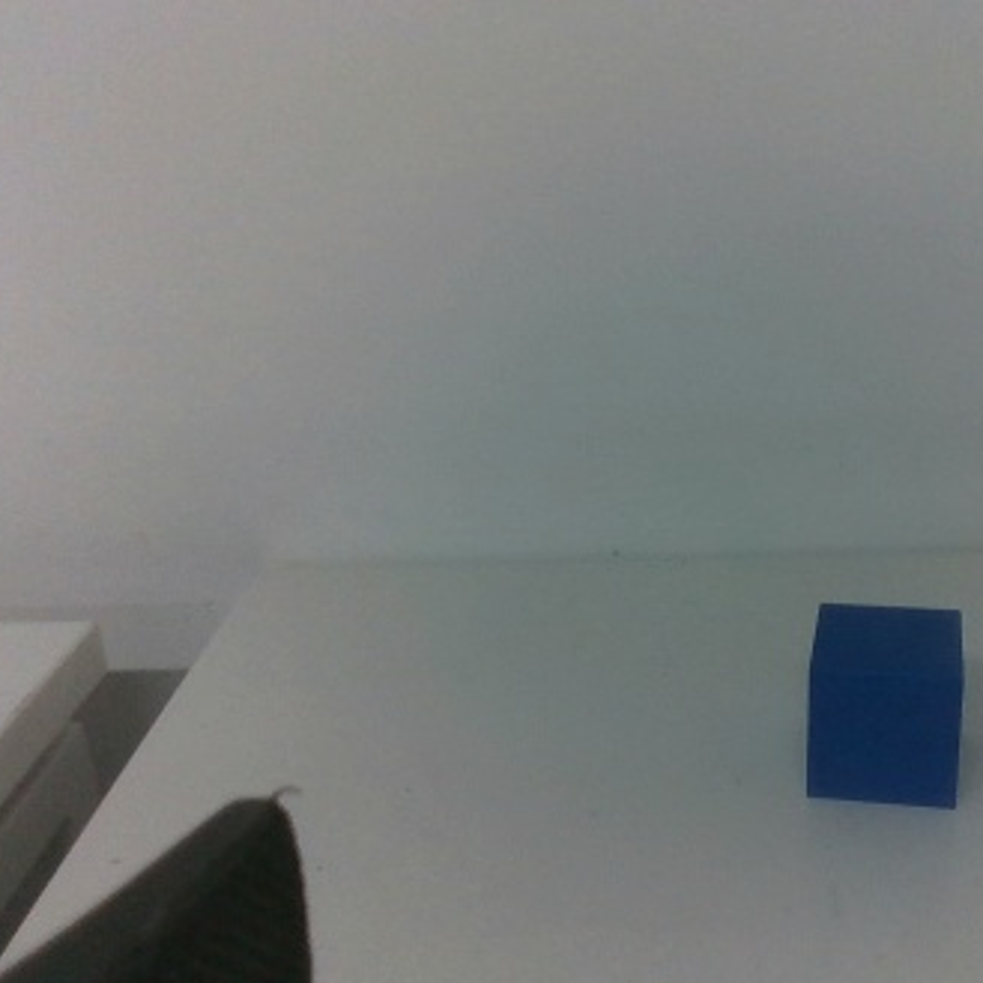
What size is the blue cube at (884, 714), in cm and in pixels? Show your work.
Actual span: about 6.8 cm
Edges: (880, 801), (890, 607)
Apparent span = sqrt((890 - 880)^2 + (801 - 607)^2) = 194 px
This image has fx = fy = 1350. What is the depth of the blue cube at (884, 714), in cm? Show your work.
Distance from the camera = focal length * actual span / apparent span = 1350 * 6.8 / 194 = 47.3 cm
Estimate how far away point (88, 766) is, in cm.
58.4
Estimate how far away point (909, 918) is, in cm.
40.8
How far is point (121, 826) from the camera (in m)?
0.466
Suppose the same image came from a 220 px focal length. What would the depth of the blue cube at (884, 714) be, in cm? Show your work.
Distance from the camera = focal length * actual span / apparent span = 220 * 6.8 / 194 = 7.7 cm
